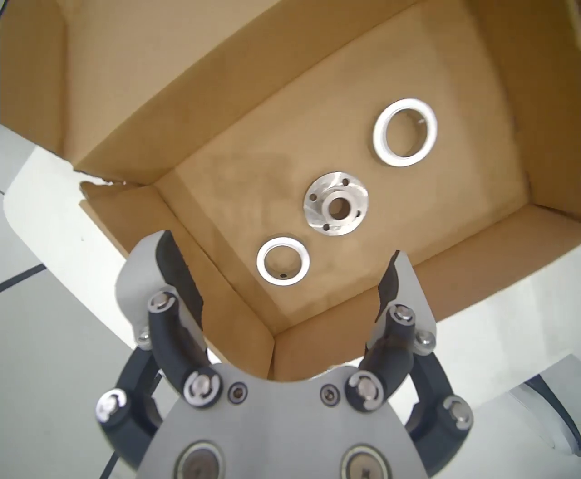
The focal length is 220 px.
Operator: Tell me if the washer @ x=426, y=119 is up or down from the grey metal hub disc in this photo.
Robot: up
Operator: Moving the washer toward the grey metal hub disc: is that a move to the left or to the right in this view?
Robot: left
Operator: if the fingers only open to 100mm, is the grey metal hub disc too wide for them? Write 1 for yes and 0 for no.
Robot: 0
